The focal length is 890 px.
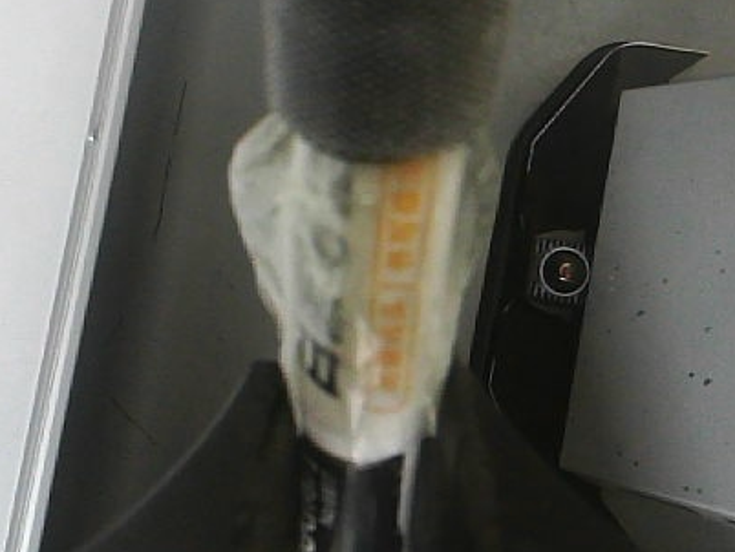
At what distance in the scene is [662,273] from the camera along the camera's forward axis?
28.88 inches

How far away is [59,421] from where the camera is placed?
0.42 metres

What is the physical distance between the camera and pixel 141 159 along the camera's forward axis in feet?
3.56

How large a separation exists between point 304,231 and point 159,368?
1.03 meters

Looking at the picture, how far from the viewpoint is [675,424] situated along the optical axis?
678mm

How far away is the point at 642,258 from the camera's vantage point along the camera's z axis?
76.8 cm

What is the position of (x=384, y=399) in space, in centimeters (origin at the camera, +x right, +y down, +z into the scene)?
(0.2, 1.3, 9.7)

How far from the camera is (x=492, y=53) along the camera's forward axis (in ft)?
0.25

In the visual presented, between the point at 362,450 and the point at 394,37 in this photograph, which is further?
the point at 362,450

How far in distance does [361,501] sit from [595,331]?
75.7cm

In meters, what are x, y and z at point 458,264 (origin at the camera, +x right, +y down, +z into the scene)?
(0.009, -0.001, 0.090)

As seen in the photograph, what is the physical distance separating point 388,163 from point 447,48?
0.036 ft

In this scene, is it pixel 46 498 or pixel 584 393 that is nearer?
pixel 46 498

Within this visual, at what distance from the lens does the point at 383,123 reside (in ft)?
0.24

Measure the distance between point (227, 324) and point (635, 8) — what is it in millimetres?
616

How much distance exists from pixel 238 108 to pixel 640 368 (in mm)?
581

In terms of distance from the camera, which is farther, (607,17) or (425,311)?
(607,17)

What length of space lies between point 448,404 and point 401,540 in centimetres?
2.0

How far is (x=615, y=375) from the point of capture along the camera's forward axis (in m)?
0.78

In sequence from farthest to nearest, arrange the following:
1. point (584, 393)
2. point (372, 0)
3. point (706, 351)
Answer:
point (584, 393)
point (706, 351)
point (372, 0)

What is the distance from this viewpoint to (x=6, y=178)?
1.258 ft

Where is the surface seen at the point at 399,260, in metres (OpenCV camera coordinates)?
(0.003, -0.001, 0.084)

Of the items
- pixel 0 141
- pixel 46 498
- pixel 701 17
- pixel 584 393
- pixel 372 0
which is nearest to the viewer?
pixel 372 0
